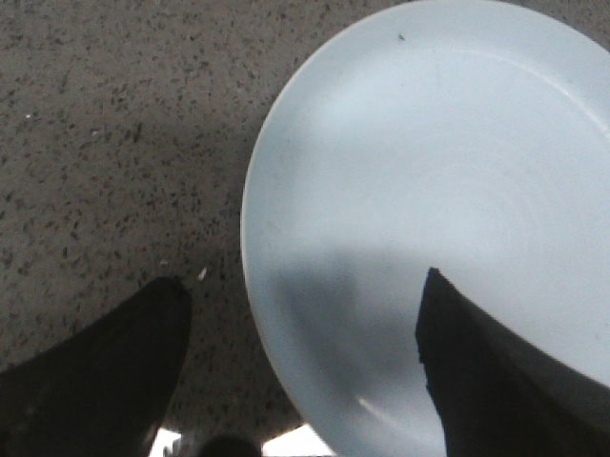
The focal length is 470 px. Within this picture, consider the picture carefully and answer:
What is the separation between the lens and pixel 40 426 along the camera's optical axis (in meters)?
0.064

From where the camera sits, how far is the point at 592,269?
7.66 inches

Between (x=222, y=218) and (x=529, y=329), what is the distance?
126mm

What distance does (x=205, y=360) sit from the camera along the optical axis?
0.164 meters

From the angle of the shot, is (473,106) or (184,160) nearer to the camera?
(184,160)

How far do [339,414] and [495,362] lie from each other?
92 millimetres

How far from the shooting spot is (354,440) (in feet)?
0.511

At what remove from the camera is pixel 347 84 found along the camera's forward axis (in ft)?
0.597

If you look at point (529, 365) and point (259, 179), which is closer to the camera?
point (529, 365)

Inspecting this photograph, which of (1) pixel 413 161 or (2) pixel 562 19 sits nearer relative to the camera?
(1) pixel 413 161

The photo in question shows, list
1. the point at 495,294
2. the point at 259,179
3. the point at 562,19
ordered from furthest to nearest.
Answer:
the point at 562,19
the point at 495,294
the point at 259,179

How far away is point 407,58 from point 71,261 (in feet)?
0.487

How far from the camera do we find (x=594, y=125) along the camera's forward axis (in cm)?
20.5

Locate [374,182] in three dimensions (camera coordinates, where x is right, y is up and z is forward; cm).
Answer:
(2.7, 1.0, 18.8)

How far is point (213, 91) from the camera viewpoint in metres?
0.187

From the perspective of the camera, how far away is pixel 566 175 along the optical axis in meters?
0.202

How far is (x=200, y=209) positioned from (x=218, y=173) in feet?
0.051

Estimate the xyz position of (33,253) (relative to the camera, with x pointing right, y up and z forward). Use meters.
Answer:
(-0.094, -0.016, 0.163)

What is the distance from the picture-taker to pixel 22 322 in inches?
6.20

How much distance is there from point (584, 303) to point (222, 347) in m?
0.145

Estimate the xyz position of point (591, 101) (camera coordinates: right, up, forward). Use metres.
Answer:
(0.122, 0.045, 0.202)

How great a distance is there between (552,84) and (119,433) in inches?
8.09

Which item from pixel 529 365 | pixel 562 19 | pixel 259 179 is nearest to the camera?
pixel 529 365
